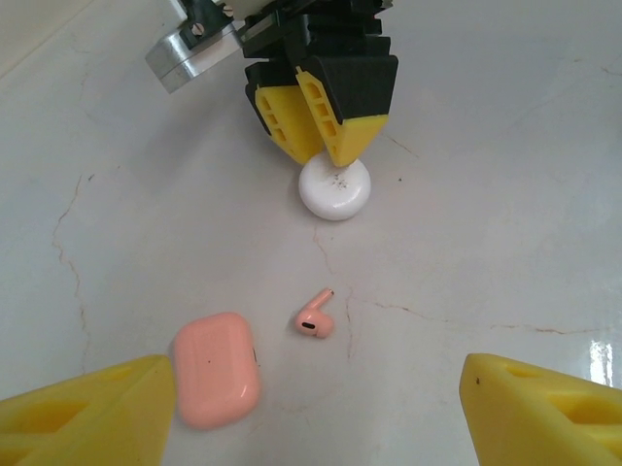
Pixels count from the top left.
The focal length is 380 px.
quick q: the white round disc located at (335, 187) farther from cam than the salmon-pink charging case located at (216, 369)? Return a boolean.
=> True
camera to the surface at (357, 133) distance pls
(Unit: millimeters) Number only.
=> 223
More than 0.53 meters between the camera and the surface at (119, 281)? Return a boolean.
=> False
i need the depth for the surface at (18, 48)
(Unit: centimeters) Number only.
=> 49.1
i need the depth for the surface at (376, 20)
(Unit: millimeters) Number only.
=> 233
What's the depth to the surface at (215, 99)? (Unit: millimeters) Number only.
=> 364
